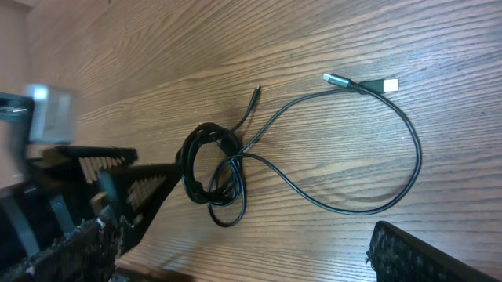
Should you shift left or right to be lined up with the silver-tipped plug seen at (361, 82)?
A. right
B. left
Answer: A
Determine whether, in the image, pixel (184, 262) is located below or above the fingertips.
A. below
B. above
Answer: A
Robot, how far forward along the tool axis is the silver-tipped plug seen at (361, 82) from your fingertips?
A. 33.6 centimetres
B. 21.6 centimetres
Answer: B
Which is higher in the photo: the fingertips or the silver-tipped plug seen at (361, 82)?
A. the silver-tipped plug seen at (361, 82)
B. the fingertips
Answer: A
